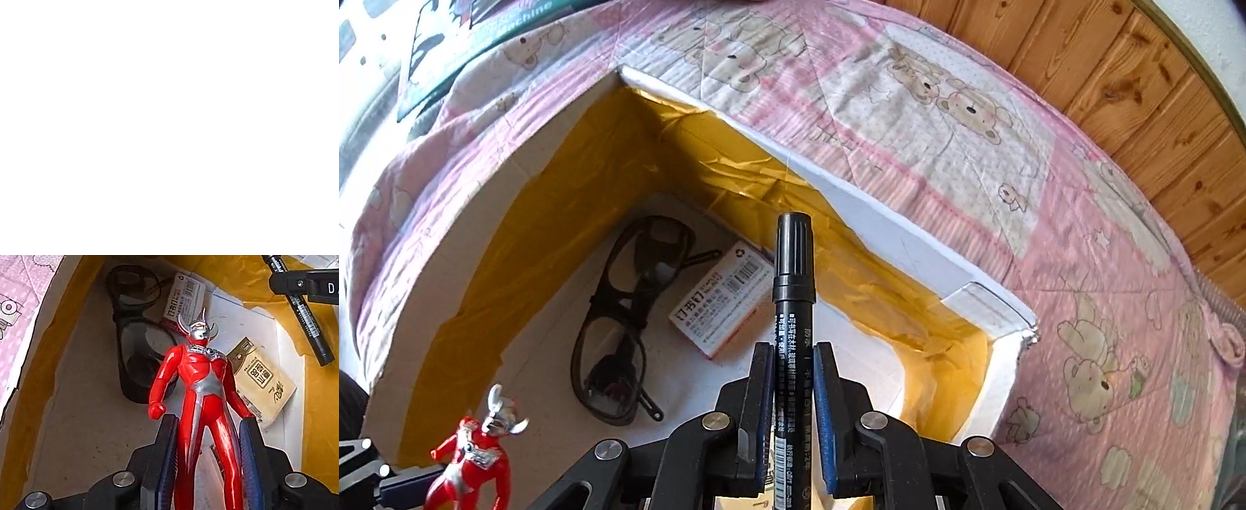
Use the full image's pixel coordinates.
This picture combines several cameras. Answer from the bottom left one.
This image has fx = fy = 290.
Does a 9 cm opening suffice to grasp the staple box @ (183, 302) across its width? yes
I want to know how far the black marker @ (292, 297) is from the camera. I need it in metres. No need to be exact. 0.22 m
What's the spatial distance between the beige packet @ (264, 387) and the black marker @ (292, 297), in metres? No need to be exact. 0.09 m
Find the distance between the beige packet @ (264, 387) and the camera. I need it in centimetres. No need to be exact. 27 cm
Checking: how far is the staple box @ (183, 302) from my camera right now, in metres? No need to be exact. 0.29 m
